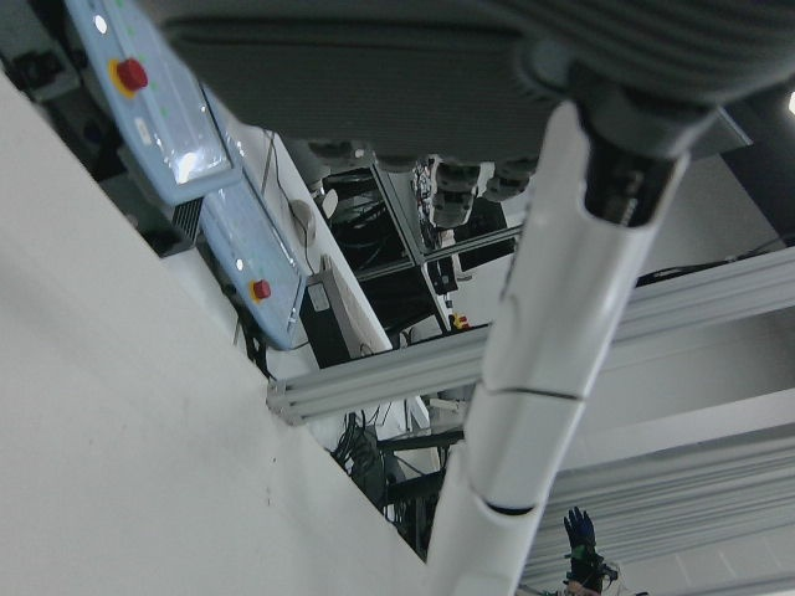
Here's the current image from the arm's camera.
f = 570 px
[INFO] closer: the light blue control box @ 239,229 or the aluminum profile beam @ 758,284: the aluminum profile beam
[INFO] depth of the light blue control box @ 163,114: 0.63 m
